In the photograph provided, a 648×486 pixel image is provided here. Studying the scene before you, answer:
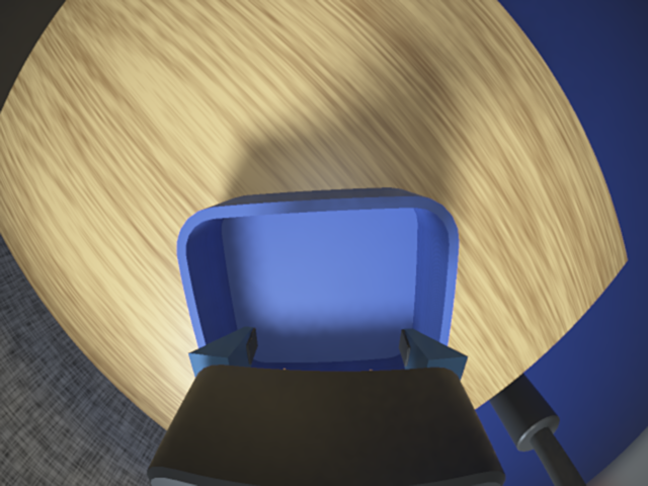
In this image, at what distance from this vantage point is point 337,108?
247 millimetres

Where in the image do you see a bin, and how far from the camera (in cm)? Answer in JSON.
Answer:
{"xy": [321, 274], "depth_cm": 28.3}

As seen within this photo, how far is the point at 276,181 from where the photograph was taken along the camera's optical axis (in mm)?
264

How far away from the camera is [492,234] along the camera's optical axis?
0.27 m

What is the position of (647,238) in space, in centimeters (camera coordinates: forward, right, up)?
(98.4, 185.5, 2.6)

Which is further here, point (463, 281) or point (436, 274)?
point (463, 281)

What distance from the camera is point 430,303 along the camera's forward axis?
0.24 m

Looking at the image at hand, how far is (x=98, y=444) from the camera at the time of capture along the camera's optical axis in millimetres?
337

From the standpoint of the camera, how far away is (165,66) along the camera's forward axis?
23.4 centimetres

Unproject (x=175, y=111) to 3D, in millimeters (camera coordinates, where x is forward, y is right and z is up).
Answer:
(247, -144, 128)

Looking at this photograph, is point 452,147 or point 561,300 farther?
point 561,300

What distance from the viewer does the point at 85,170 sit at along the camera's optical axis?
26.0cm

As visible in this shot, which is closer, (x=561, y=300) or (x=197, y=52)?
(x=197, y=52)

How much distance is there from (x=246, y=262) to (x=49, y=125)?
1.067ft

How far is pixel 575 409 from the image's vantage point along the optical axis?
1285mm

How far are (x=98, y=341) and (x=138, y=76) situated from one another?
1.127ft

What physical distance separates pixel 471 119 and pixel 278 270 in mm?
237

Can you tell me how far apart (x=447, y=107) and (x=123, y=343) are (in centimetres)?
46.5
